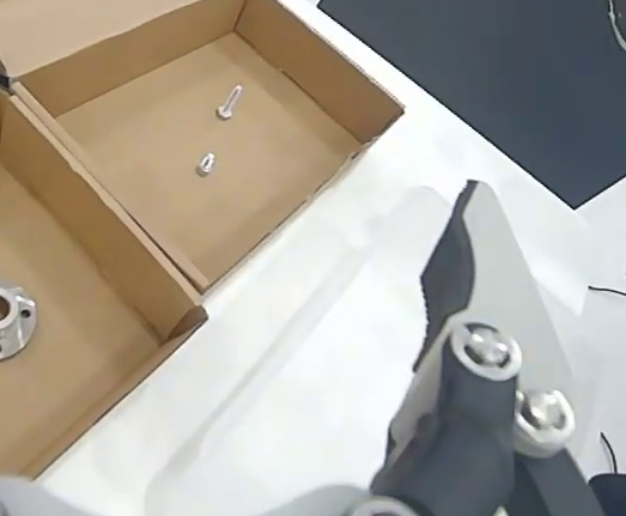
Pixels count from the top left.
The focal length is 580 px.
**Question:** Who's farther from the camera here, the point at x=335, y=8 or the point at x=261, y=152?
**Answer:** The point at x=335, y=8 is the more distant one.

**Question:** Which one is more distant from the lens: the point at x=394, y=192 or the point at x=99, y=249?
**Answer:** Probably the point at x=394, y=192.

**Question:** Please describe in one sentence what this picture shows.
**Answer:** A dark grey and light-coloured gripper is seen above a white surface, beside two open cardboard boxes, one holding two small metal bolts and the other a flanged metal part, with a dark flat panel in the upper right.

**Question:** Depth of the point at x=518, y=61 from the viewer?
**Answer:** I'd say 1252 millimetres.

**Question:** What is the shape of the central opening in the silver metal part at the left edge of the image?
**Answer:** It appears round.

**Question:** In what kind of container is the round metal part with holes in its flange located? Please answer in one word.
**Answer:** Box

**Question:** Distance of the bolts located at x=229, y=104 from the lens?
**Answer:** Depth: 546 millimetres.

